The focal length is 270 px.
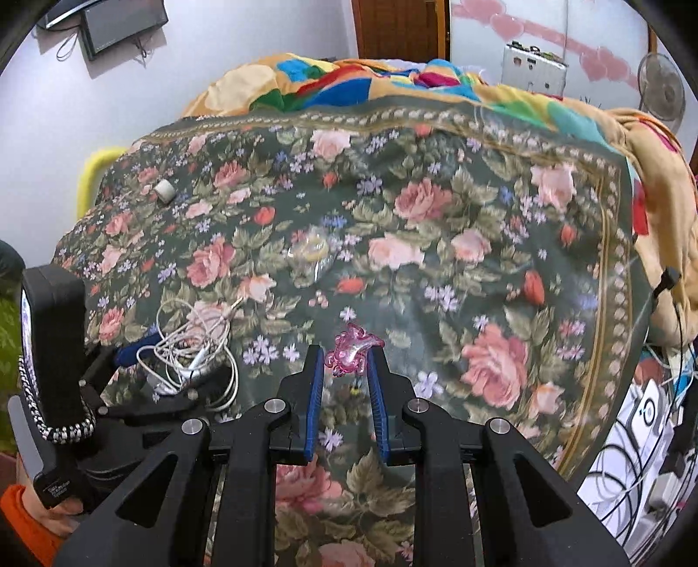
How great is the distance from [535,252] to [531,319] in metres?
0.06

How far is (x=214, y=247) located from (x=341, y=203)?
0.14 meters

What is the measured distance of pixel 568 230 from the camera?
18.4 centimetres

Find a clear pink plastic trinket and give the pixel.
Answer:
(351, 354)

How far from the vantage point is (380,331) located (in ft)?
0.61

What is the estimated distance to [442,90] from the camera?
0.30 meters

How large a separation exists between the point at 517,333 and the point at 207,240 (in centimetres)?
31.0

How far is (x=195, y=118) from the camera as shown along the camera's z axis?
44.4cm

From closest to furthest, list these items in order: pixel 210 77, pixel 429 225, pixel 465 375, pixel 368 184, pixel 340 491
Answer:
pixel 340 491, pixel 465 375, pixel 429 225, pixel 368 184, pixel 210 77

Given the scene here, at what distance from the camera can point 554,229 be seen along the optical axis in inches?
7.63

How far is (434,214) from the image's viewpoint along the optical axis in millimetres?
233

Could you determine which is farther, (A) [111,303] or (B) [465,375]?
(A) [111,303]

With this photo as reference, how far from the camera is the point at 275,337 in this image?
0.19 meters

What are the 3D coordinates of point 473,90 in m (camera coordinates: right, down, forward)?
(0.200, -0.298, 0.285)

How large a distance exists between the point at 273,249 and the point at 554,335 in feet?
0.87

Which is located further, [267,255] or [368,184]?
[368,184]

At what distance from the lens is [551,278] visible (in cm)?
18.3

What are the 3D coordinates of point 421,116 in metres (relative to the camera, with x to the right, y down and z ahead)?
(0.091, -0.193, 0.248)
